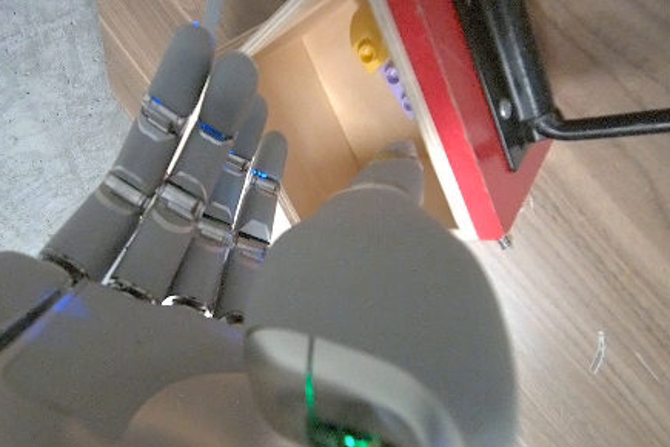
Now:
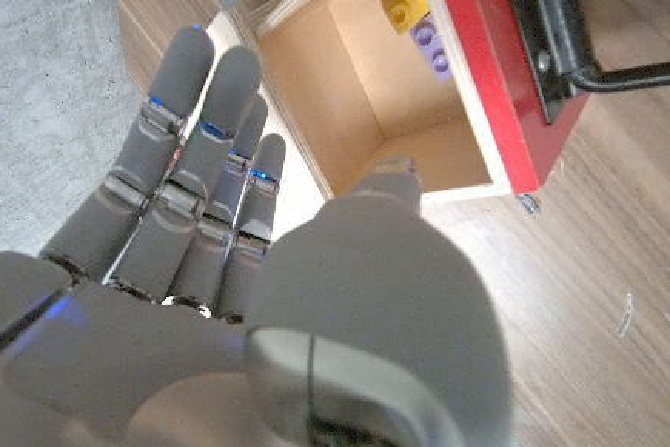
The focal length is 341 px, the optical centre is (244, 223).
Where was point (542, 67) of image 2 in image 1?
[504, 114]
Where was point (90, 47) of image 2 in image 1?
[72, 66]
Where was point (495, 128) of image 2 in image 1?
[458, 175]
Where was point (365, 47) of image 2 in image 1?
[339, 80]
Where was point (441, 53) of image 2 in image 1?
[406, 95]
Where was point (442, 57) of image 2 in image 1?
[408, 99]
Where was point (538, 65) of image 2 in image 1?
[500, 112]
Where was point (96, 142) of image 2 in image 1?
[79, 159]
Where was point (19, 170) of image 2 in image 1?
out of view
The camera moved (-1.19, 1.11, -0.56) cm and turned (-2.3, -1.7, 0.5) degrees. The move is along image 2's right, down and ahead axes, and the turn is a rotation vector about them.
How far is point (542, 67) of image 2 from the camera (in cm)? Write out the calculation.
In image 1: (504, 114)
Lens distortion: small, but non-square pixels can throw off triangulation
Depth by eye ≈ 13.2 cm
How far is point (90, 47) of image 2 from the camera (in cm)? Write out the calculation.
In image 1: (72, 66)
Lens distortion: small, but non-square pixels can throw off triangulation
Depth by eye ≈ 58.1 cm
